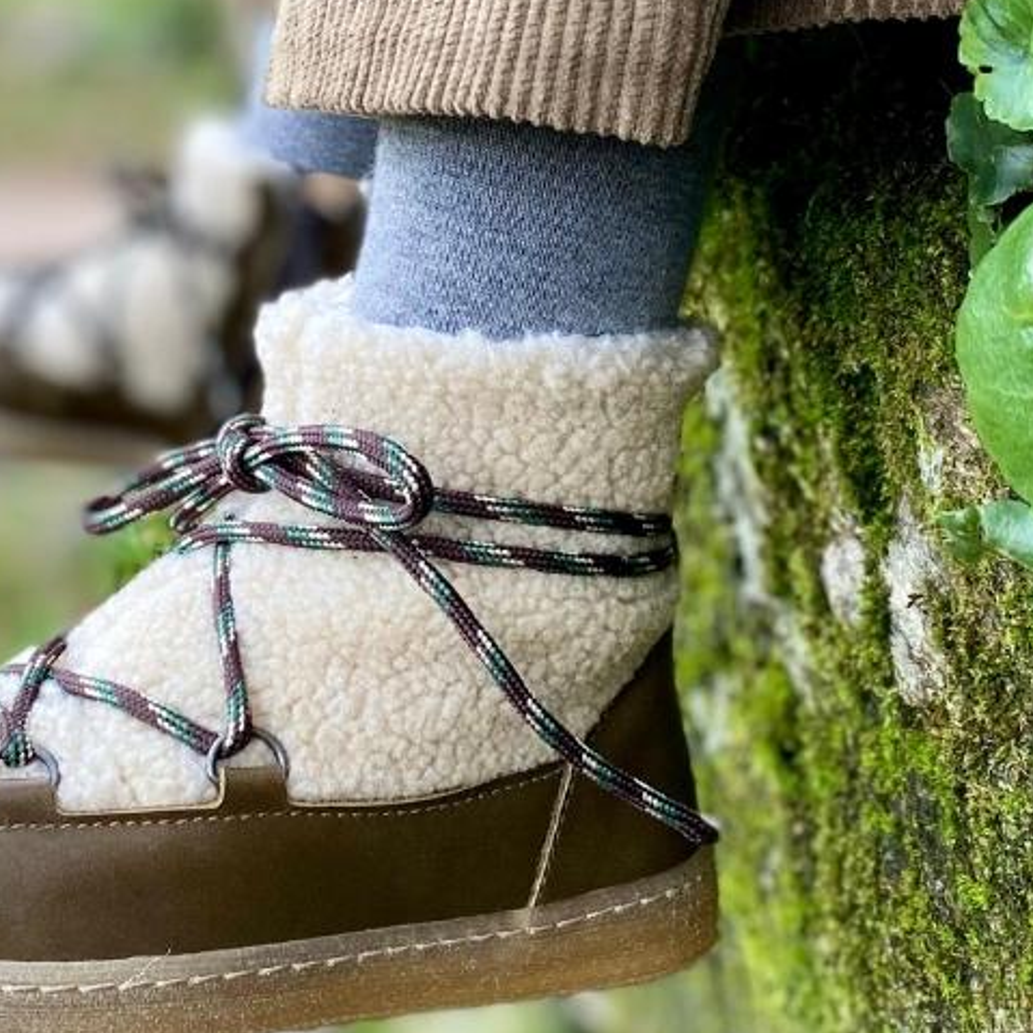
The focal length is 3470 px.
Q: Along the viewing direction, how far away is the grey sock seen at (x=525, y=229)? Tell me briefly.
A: Somewhere near 67.8 centimetres.
